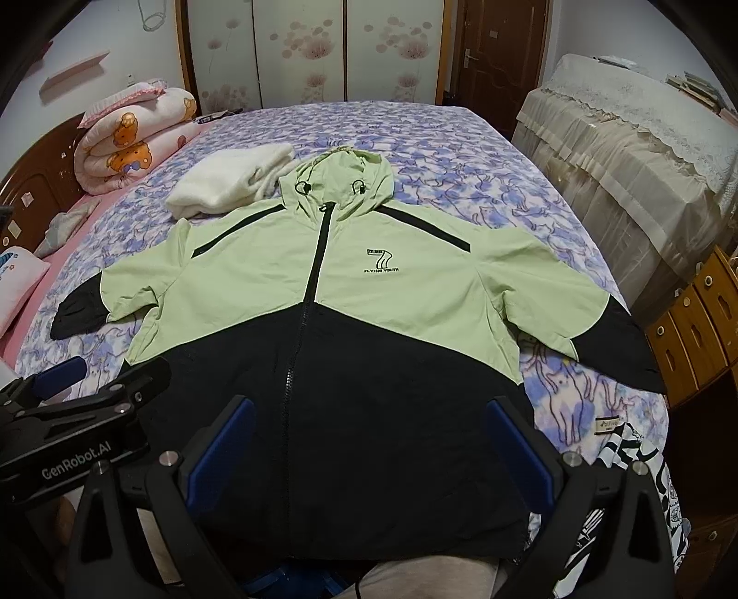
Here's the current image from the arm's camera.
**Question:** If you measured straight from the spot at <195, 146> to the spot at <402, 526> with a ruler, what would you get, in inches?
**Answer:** About 57.3 in.

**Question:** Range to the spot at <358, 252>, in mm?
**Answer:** Its depth is about 442 mm.

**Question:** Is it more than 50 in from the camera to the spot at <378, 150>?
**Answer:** Nope.

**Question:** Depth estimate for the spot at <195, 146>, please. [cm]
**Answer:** 91.9 cm or so.

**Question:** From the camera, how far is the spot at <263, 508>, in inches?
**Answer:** I'd estimate 8.8 in.

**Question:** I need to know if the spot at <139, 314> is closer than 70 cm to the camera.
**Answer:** Yep.

